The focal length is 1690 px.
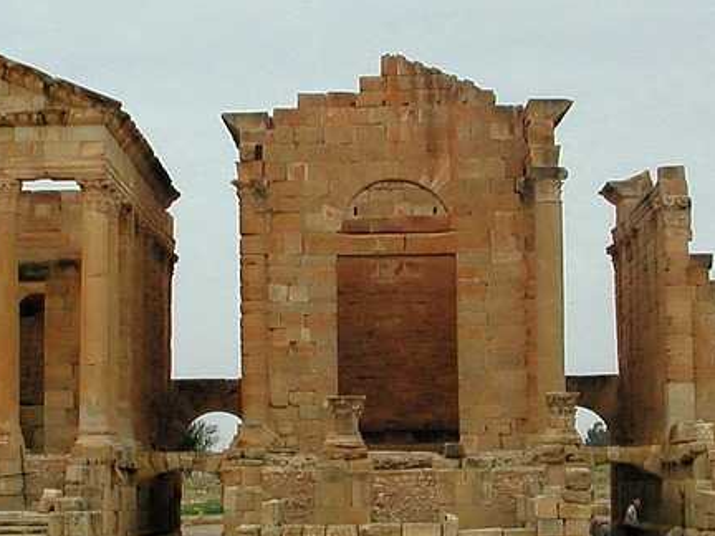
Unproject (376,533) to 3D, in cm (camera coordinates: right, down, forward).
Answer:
(26, 366, 2335)

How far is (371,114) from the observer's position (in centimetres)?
3133

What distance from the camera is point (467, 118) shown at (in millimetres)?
31441

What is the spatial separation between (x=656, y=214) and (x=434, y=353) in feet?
26.5

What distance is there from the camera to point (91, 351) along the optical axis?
1167 inches

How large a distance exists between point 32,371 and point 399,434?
27.1ft

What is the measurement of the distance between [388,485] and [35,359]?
12.7m

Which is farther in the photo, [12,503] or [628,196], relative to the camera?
[628,196]

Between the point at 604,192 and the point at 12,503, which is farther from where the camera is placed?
the point at 604,192

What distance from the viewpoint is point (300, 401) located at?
101 ft

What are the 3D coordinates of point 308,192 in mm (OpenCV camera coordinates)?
(-899, -1387, 31129)

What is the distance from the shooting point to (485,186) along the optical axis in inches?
1230

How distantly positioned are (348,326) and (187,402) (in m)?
4.07

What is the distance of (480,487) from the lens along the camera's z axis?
88.6ft

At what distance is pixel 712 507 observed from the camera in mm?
25087

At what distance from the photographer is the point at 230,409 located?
3801cm

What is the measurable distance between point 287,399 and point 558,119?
7.12 metres

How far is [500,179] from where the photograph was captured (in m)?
31.2

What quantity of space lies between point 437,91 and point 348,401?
8373mm

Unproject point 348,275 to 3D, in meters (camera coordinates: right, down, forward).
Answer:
(-0.21, 0.17, 38.41)
